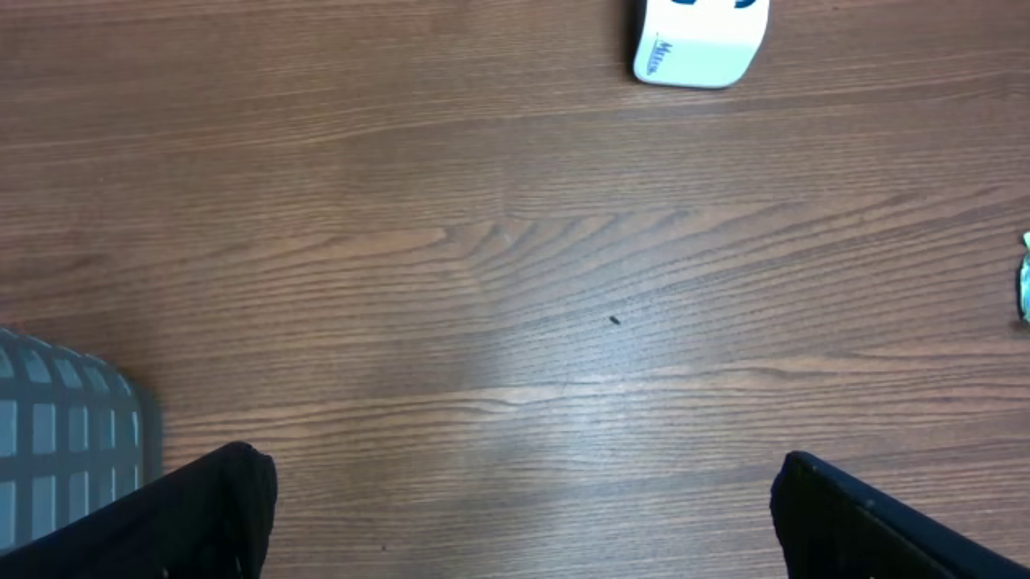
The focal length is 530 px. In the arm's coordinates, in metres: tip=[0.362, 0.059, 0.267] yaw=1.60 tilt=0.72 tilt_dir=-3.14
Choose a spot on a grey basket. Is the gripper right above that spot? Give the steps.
Grey basket: pixel (65, 427)
Going straight down, the gripper lands at: (503, 443)
Gap right in the image ≈ -0.212 m
Gap up in the image ≈ 0.006 m
Image right, in the arm's axes = (cos(yaw), sin(yaw)) = (cos(1.60), sin(1.60)) = (-0.029, 1.000)
Image up, in the arm's axes = (-sin(yaw), cos(yaw)) = (-1.000, -0.029)
Move = gap right * image right + gap up * image up = -0.212 * (-0.029, 1.000) + 0.006 * (-1.000, -0.029) = (0.000, -0.212) m
New position = tip + move = (0.362, 0.059) + (0.000, -0.212) = (0.362, -0.153) m
Distance to move = sqrt(0.000^2 + (-0.212)^2) = 0.212 m
Lined up (within 0.02 m)? 0.212 >= 0.02, so no
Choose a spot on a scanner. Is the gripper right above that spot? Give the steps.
Scanner: pixel (697, 39)
Going straight down, the gripper lands at: (503, 443)
Gap right in the image ≈ 0.136 m
Gap up in the image ≈ 0.288 m
Image right, in the arm's axes = (cos(yaw), sin(yaw)) = (cos(1.60), sin(1.60)) = (-0.029, 1.000)
Image up, in the arm's axes = (-sin(yaw), cos(yaw)) = (-1.000, -0.029)
Move = gap right * image right + gap up * image up = 0.136 * (-0.029, 1.000) + 0.288 * (-1.000, -0.029) = (-0.292, 0.128) m
New position = tip + move = (0.362, 0.059) + (-0.292, 0.128) = (0.070, 0.187) m
Distance to move = sqrt((-0.292)^2 + 0.128^2) = 0.319 m
Lined up (within 0.02 m)? 0.319 >= 0.02, so no
